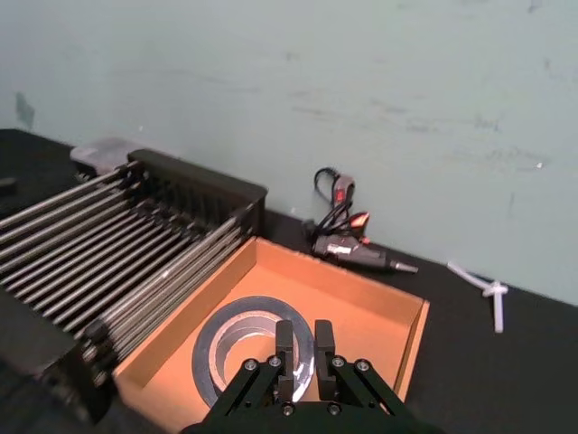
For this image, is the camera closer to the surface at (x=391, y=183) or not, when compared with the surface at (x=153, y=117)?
Yes
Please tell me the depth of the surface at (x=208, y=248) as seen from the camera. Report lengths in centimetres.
It's 36.4 cm away.
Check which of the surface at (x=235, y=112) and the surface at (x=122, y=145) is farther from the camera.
The surface at (x=122, y=145) is further away.
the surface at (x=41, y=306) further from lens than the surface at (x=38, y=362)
Yes
